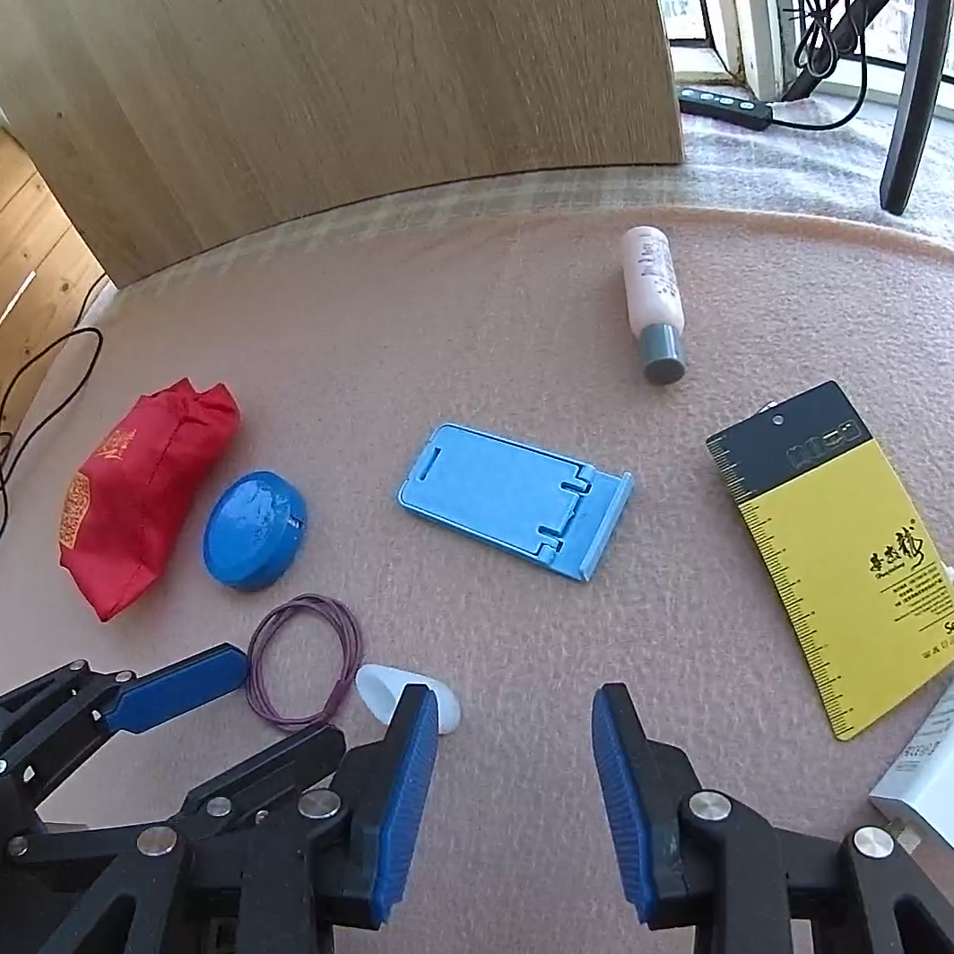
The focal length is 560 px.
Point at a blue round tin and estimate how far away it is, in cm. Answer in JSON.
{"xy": [255, 542], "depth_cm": 20.0}
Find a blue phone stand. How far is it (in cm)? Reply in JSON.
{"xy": [516, 501], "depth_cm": 18.1}
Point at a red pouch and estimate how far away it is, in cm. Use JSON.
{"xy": [148, 501], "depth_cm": 20.7}
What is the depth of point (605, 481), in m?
0.176
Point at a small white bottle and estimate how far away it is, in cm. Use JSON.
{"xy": [654, 304], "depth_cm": 17.7}
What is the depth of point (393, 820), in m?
0.077
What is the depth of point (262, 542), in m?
0.199
